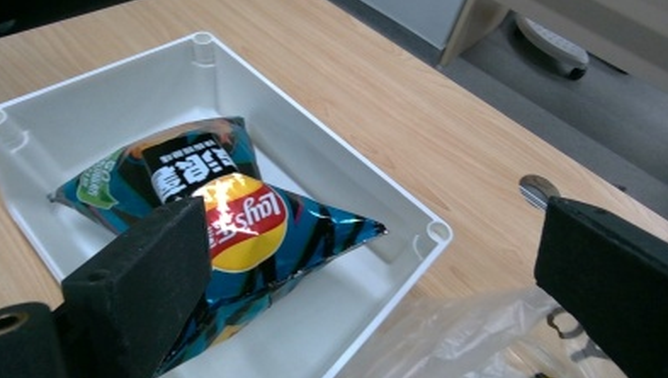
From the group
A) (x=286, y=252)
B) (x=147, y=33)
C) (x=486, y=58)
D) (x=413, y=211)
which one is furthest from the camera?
(x=486, y=58)

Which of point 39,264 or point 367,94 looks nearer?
point 39,264

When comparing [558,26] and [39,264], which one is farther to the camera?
[558,26]

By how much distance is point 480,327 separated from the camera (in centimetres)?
23.1

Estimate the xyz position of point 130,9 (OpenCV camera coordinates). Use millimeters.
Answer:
(-267, -235, 483)

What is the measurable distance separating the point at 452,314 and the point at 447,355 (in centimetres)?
3.1

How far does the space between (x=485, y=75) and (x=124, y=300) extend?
5.685ft

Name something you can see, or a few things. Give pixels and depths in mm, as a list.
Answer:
- crisp bag [226,230]: 205 mm

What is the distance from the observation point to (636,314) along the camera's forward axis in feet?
0.22

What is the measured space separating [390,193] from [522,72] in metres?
1.65

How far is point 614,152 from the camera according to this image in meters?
1.42

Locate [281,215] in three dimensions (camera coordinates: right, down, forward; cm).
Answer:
(-3.1, 1.6, 22.0)

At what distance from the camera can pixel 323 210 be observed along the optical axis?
0.785 feet

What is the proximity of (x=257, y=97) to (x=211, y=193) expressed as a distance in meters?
0.16

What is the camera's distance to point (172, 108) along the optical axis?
37.1 centimetres

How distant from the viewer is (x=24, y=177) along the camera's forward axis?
27.8 cm

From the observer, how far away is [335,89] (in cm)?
45.4

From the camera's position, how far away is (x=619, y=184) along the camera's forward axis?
4.325ft
